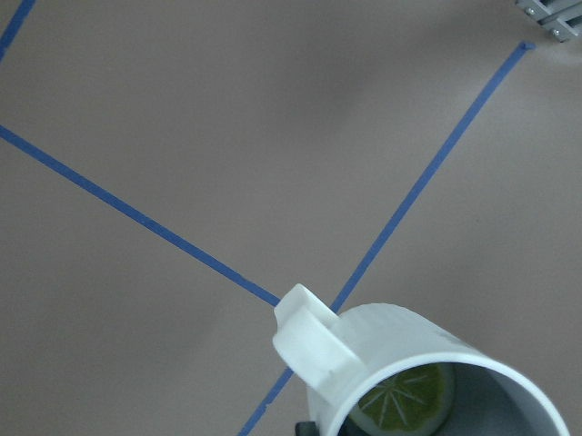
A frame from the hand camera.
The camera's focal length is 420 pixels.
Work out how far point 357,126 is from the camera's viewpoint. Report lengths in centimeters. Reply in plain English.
Point 357,126 lies at roughly 41.3 cm from the camera.
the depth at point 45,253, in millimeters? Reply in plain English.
Point 45,253 appears at a camera distance of 415 mm.
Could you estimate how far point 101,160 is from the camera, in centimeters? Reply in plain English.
Point 101,160 is at a depth of 40.3 cm.
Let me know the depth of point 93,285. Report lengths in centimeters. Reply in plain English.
The camera sees point 93,285 at a depth of 42.3 cm.
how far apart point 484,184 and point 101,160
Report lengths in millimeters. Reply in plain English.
A string stretched from point 484,184 to point 101,160 would measure 379 mm.
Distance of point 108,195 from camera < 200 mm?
no
